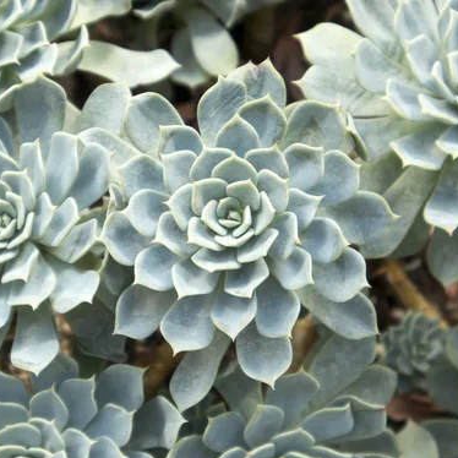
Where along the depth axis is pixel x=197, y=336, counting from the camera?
42.8 cm

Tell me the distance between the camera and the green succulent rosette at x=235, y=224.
42.4 cm

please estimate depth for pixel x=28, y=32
46.0 cm

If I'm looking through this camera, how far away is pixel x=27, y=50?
45.3 cm

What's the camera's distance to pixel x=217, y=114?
44.0 cm

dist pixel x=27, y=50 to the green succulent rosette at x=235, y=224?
11.3 cm

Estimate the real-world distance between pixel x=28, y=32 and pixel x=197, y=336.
14.4 cm

